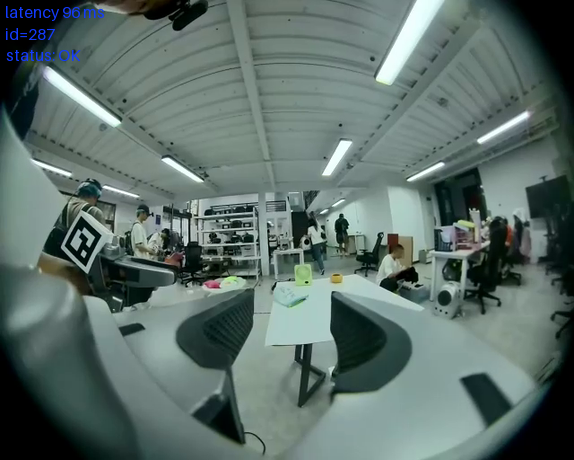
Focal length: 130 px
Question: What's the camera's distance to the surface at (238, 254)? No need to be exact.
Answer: 13 feet

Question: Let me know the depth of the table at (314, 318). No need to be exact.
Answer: 2 feet

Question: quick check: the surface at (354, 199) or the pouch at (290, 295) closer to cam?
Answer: The pouch at (290, 295)

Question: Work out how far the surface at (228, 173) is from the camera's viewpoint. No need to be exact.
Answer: 11 feet

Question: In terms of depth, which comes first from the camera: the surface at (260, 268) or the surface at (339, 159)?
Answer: The surface at (339, 159)

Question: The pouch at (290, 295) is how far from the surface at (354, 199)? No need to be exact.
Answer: 17 feet

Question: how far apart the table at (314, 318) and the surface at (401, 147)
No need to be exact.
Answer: 12 feet

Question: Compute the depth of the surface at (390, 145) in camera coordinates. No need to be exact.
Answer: 7 feet

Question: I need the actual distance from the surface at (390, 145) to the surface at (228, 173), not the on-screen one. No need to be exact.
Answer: 13 feet

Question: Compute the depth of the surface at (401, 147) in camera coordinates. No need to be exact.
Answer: 7 feet

